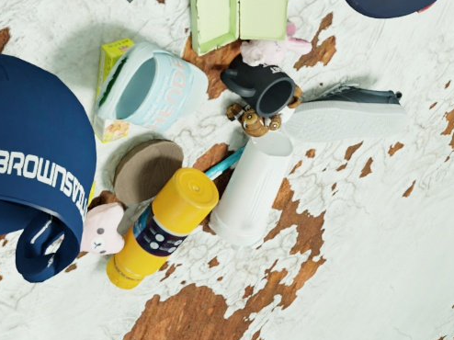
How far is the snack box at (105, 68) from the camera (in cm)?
109.0
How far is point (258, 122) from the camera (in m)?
1.255
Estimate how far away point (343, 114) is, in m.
1.386
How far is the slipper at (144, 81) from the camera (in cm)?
107.9
